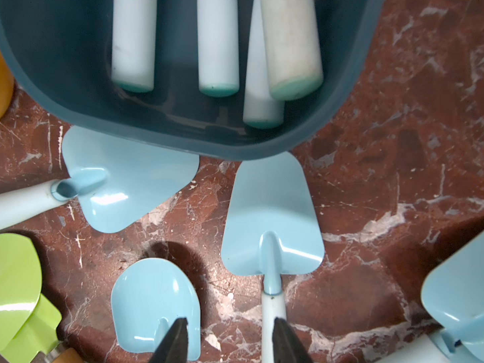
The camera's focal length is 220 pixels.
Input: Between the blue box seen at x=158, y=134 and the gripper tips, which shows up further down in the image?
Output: the gripper tips
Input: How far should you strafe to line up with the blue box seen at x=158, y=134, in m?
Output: left by 0.033m
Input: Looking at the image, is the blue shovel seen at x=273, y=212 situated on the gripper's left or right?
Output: right
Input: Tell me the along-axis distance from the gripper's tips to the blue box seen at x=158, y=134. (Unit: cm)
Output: 4.1cm
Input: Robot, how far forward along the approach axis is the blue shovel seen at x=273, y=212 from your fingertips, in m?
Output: 0.076m
